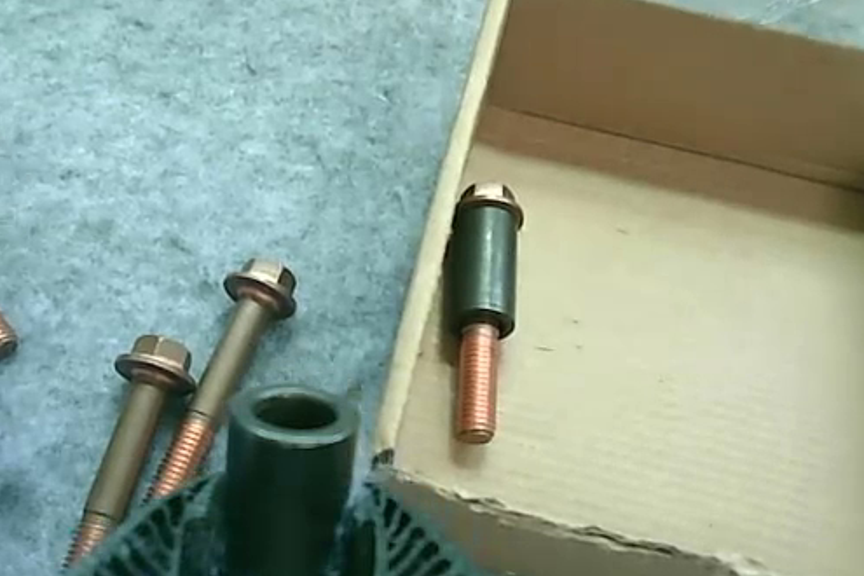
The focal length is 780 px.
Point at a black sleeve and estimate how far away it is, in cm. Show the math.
Position in the image: (290, 493)
Endpoints: (213, 508), (340, 526)
Apparent size = sqrt((340 - 213)**2 + (526 - 508)**2) = 128 px
Physical size ~ 1.9 cm
Distance = focal length * physical size / apparent size = 780 * 1.9 / 128 = 11.6 cm
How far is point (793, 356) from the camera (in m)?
0.22
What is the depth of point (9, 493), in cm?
19.1
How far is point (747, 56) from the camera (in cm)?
22.3
